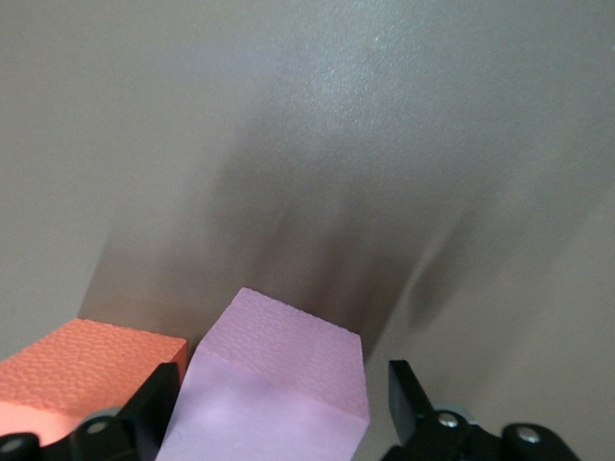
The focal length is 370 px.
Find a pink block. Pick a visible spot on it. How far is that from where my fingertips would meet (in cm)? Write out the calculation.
Where the fingertips would meet: at (285, 367), depth: about 16.4 cm
Pink block: at (274, 391), depth: about 11.6 cm
Forward = object depth - fingertip depth = 11.6 - 16.4 = -4.8 cm
Right of the fingertips: about 0.0 cm
Down from the fingertips: about -1.0 cm
Straight-line distance = sqrt(forward^2 + right^2 + down^2) = sqrt((-4.8)^2 + 0.0^2 + (-1.0)^2) = 4.9 cm
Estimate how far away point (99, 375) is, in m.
0.15
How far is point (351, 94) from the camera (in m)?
0.15
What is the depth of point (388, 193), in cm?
15.5
